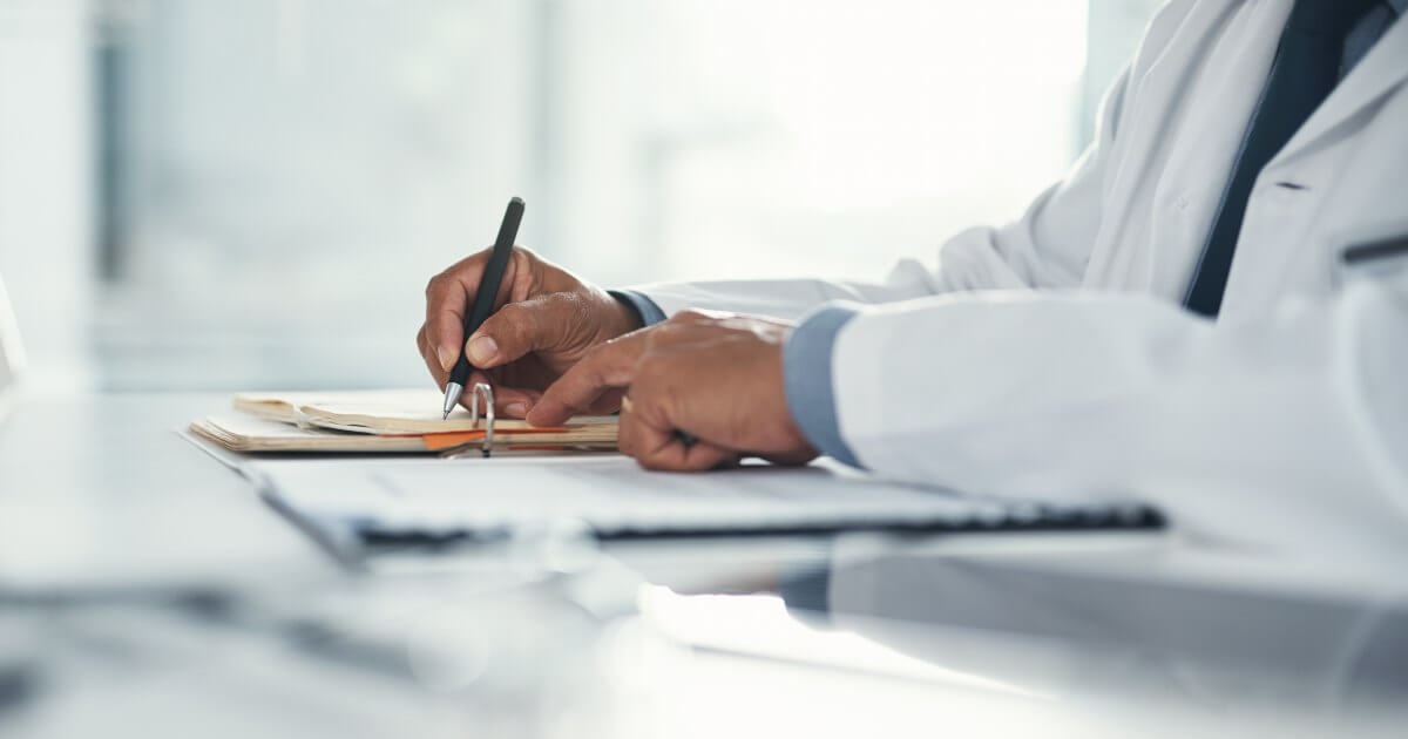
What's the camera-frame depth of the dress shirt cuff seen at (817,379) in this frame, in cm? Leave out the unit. 73
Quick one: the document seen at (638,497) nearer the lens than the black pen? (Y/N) Y
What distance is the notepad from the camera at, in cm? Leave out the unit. 86
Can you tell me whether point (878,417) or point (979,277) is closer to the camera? point (878,417)
